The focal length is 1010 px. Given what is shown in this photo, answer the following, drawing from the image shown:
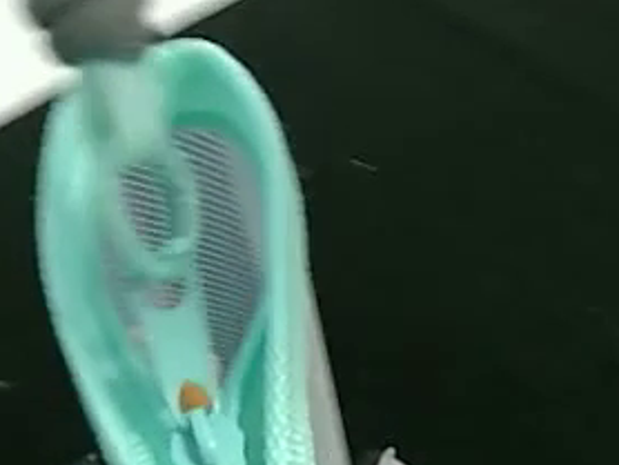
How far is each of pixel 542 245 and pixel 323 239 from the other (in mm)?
84

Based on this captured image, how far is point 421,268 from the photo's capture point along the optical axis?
407mm

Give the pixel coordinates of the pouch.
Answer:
(170,254)

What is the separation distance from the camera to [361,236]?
42.2cm

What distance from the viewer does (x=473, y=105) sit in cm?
46.4

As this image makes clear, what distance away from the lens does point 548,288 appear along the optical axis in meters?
0.392

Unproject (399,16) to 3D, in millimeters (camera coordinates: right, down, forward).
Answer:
(42, -104, 515)

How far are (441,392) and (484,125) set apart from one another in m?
0.138

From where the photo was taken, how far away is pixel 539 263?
40.0 cm

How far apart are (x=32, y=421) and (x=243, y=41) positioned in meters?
0.233

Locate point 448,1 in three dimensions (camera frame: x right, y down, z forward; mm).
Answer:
(65, -110, 517)

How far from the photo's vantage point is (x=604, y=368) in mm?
365

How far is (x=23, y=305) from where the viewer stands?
1.394 feet

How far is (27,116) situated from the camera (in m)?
0.512
